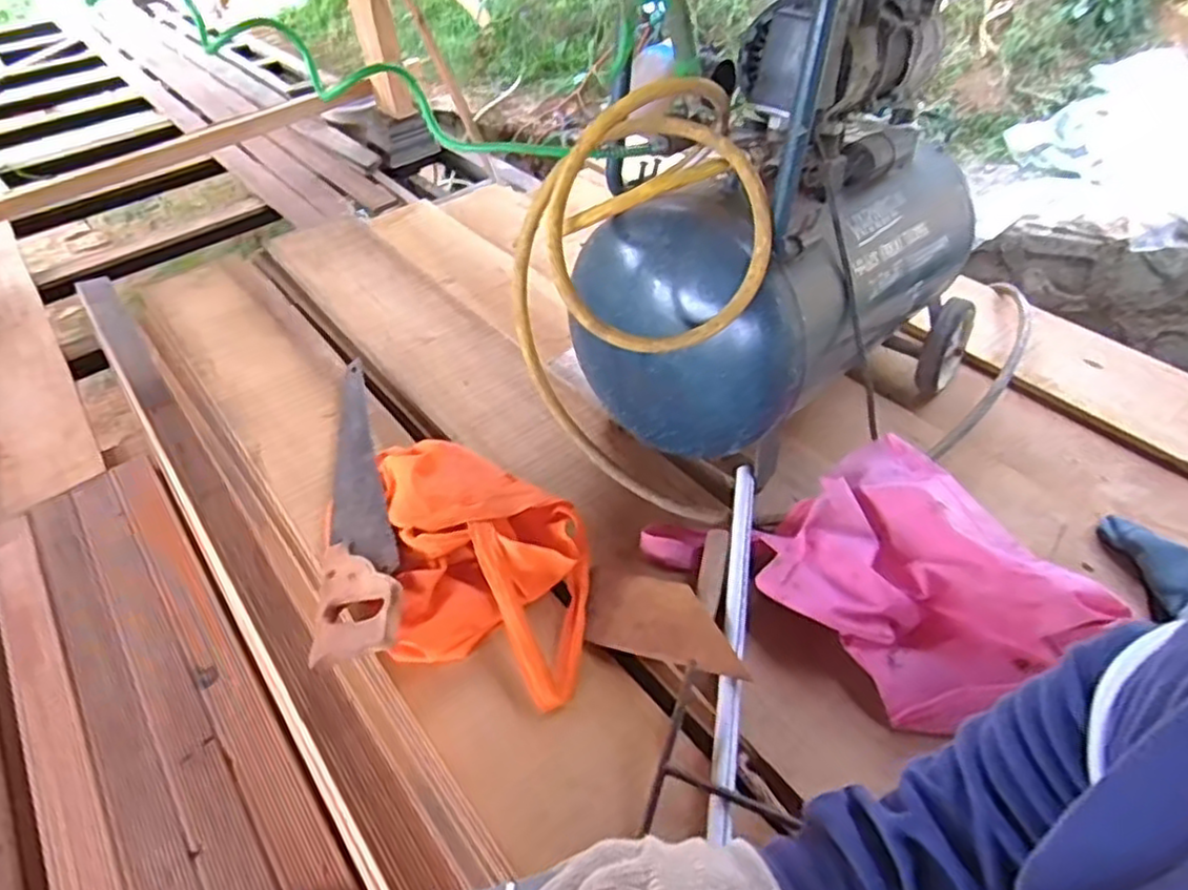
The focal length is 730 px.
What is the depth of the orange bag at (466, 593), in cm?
79.8
